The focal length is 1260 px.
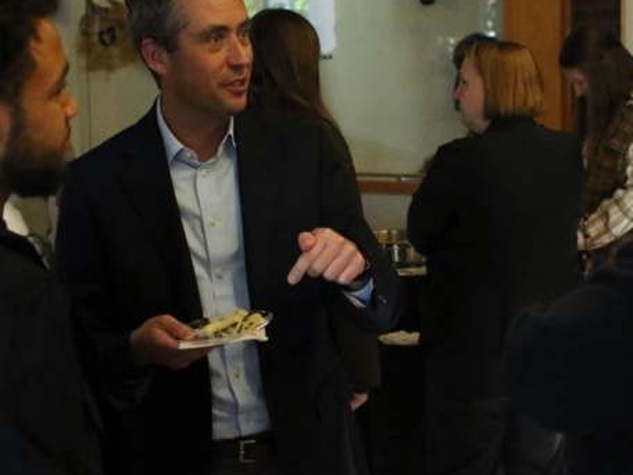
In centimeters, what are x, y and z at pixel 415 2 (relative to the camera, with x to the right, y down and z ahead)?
(50, -119, 634)

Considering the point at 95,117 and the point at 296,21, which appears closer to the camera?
the point at 296,21

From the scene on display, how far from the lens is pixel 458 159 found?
370cm

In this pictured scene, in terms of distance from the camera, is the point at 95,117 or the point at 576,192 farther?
the point at 95,117

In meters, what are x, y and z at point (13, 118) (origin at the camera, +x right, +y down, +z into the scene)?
(-0.40, -0.16, 1.66)

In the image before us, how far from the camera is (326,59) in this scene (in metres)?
6.61

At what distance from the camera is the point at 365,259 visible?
2399 mm

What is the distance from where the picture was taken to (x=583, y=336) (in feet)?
5.13

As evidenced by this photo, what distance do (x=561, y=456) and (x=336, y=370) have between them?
1.67 m

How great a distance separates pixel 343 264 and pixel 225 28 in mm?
645

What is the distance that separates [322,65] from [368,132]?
0.44 m

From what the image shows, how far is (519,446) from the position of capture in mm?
3843

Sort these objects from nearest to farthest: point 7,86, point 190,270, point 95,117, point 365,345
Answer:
point 7,86 < point 190,270 < point 365,345 < point 95,117

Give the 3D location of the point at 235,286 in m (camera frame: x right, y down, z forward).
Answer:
(-0.16, 0.10, 2.46)

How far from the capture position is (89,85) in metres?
7.34

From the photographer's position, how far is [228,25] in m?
2.58

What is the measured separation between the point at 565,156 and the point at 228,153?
1551 millimetres

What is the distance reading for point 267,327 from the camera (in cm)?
239

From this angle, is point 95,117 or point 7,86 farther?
point 95,117

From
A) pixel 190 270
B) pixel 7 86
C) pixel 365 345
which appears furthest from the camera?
pixel 365 345

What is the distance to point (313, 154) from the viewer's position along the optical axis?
2.54 m

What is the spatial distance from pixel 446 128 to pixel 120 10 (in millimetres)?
2134

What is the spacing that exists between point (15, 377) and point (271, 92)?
7.07 ft
